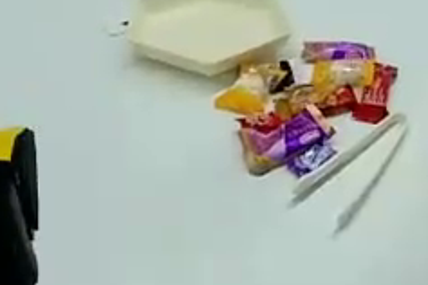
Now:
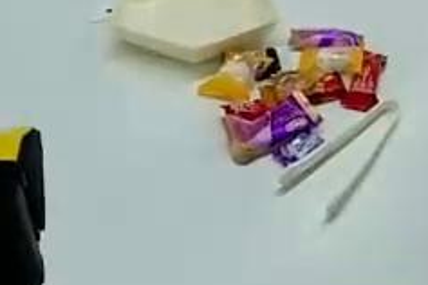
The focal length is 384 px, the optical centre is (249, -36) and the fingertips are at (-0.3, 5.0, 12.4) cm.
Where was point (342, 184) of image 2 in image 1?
[353, 194]
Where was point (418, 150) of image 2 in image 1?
[426, 160]
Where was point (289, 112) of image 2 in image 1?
[303, 125]
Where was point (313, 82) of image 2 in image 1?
[325, 94]
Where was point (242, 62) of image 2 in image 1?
[257, 75]
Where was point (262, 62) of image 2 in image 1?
[276, 75]
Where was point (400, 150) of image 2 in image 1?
[409, 160]
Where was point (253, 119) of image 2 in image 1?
[268, 132]
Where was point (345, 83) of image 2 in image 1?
[357, 96]
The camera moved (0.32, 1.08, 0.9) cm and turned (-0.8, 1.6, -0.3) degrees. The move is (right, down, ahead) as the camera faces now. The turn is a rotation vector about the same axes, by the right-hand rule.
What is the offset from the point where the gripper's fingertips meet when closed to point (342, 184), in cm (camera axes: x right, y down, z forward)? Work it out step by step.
Match in image 1: (353, 194)
Lens distortion: too large to triangulate
Depth by eye ≈ 24.8 cm
Right of the camera ≈ 7.0 cm
Down from the camera ≈ 16.5 cm
From the fingertips = (right, down, depth) - fingertips = (7.0, 16.5, 24.8) - (-0.3, 5.0, 12.4) = (7.3, 11.5, 12.4) cm
Is that point where the fingertips would close? no
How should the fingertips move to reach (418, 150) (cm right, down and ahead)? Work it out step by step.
Match in image 1: (426, 160)
Lens distortion: too large to triangulate
Depth by eye ≈ 27.5 cm
Right of the camera ≈ 14.3 cm
Down from the camera ≈ 15.8 cm
From the fingertips = (right, down, depth) - fingertips = (14.3, 15.8, 27.5) - (-0.3, 5.0, 12.4) = (14.6, 10.8, 15.1) cm
Is that point where the fingertips would close? no
